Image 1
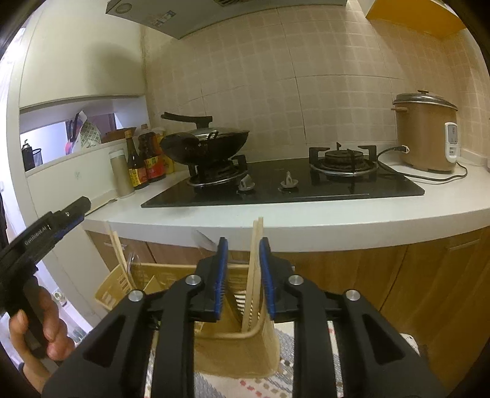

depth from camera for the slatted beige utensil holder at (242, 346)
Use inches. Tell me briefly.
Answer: Depth: 4.1 inches.
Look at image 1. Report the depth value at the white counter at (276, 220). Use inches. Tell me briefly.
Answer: It's 12.0 inches away.
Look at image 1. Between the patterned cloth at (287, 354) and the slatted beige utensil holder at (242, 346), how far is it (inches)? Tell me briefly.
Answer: Around 5.3 inches.
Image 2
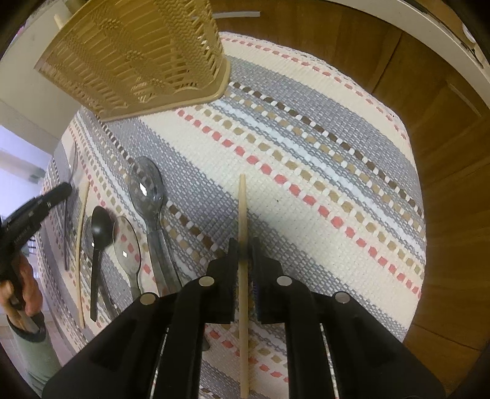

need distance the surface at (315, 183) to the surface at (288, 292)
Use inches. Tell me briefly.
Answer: Estimated: 3.4 inches.
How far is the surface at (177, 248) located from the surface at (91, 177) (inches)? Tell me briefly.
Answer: It's about 6.0 inches.
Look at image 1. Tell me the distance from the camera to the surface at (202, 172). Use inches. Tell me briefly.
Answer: Maybe 24.3 inches.
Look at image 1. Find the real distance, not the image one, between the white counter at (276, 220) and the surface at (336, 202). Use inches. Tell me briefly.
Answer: 4.9 inches or so.
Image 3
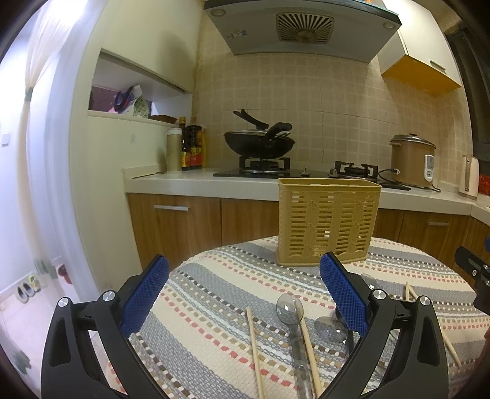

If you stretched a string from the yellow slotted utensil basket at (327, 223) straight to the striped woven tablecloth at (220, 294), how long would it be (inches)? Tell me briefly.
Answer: They're about 7.9 inches apart.
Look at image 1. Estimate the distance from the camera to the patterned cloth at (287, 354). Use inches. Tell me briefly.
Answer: 7.0 inches.
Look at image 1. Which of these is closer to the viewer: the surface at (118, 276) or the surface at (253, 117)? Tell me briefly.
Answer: That would be the surface at (118, 276).
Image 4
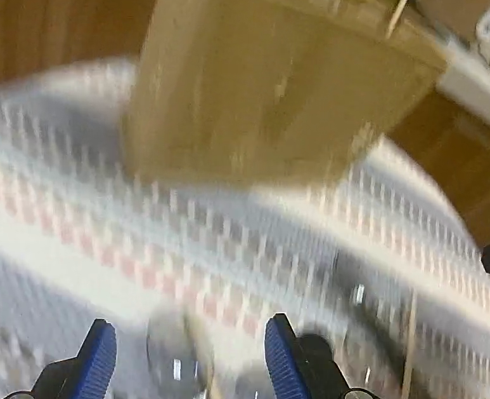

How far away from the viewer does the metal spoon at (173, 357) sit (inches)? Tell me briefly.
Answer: It's 7.2 inches away.
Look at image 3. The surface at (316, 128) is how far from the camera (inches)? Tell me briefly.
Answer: Maybe 38.1 inches.
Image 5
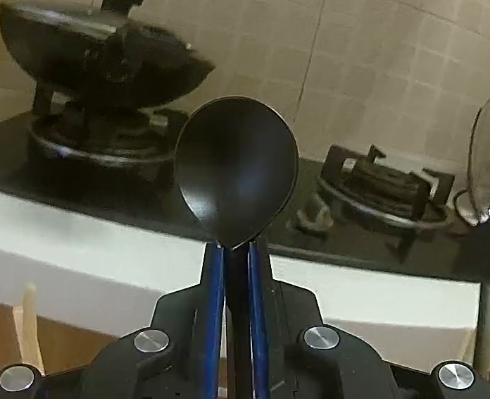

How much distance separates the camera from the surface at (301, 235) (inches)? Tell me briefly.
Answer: 17.0 inches from the camera.
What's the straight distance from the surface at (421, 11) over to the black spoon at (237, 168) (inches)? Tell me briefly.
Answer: About 33.9 inches.
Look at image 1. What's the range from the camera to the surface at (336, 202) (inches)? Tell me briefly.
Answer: It's 12.6 inches away.
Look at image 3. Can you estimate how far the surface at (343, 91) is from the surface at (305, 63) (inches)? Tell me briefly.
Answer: Approximately 11.1 inches.
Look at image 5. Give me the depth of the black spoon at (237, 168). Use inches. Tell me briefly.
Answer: It's about 5.1 inches away.
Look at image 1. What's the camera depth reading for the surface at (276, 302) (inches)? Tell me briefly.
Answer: The camera is 2.7 inches from the surface at (276, 302).
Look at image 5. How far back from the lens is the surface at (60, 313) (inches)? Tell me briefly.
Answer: It's 11.5 inches away.
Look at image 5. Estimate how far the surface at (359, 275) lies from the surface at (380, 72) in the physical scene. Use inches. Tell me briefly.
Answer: approx 23.2 inches
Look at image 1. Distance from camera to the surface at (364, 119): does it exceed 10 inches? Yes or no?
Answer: Yes.
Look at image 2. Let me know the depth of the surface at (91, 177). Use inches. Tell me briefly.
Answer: 6.8 inches, roughly.
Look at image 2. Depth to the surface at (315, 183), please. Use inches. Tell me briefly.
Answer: The depth is 5.2 inches.
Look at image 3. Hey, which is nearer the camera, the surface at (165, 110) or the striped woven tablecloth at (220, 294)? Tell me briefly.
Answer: The striped woven tablecloth at (220, 294), I think.
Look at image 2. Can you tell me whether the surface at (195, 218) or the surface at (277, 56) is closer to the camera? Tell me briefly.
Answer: the surface at (195, 218)
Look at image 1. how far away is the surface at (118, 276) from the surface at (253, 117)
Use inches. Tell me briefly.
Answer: Around 31.2 inches, point to point.
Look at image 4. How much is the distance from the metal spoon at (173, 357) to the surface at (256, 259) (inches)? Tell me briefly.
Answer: My estimate is 3.3 inches.
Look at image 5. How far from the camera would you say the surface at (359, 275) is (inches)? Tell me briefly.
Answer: The depth is 15.2 inches.
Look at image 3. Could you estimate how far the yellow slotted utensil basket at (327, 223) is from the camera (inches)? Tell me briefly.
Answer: About 11.3 inches from the camera.
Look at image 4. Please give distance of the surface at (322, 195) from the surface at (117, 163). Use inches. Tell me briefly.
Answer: Roughly 6.2 inches.
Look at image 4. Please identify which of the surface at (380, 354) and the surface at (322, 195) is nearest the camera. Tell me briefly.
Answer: the surface at (380, 354)
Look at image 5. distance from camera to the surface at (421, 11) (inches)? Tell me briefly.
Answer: The camera is 31.5 inches from the surface at (421, 11).
